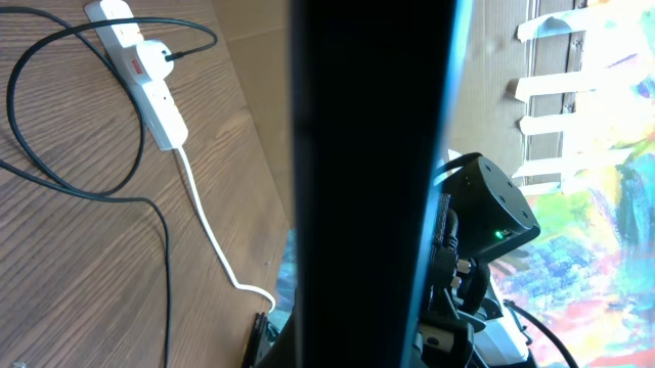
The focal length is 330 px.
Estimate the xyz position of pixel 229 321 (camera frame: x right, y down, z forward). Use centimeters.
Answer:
(-18.2, 25.2, 61.1)

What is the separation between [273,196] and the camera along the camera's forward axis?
98.5 centimetres

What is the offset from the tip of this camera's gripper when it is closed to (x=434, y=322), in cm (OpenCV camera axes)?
(6.2, 4.6, 9.7)

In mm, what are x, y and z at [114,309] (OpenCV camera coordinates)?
(-241, 140, 370)

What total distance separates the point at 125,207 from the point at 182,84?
28.2 cm

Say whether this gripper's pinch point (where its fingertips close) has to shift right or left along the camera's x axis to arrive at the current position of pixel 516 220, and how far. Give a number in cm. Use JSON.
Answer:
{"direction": "right", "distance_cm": 11.9}

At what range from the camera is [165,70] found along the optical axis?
45.5 cm

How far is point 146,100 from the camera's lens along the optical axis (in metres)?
0.46

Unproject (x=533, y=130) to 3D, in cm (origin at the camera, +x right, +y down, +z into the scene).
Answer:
(57.6, -15.3, 92.7)

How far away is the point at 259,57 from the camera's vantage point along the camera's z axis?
86.2 centimetres

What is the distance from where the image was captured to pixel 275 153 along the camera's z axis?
0.99 metres

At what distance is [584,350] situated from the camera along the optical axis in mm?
1380

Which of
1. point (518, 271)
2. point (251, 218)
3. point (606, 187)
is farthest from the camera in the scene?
point (518, 271)

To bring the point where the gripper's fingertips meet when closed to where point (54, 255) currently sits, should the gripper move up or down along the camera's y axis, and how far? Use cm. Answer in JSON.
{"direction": "down", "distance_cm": 3.4}

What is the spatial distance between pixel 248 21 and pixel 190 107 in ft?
1.12

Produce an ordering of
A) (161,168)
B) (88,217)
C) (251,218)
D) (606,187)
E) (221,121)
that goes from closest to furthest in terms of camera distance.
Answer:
(88,217) < (161,168) < (221,121) < (251,218) < (606,187)

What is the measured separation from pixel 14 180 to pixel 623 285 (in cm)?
167.9

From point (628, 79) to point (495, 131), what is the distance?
1.130ft

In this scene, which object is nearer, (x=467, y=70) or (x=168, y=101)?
(x=168, y=101)

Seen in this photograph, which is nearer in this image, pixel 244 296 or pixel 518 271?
pixel 244 296

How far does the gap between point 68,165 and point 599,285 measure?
158.7 cm

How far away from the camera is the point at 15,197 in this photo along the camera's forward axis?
0.958 feet

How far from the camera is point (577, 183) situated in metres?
1.01

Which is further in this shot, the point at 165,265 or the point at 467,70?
the point at 467,70

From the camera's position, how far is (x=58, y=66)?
35.7 centimetres

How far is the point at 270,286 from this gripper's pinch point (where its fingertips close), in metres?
0.78

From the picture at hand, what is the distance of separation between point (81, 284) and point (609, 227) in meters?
1.40
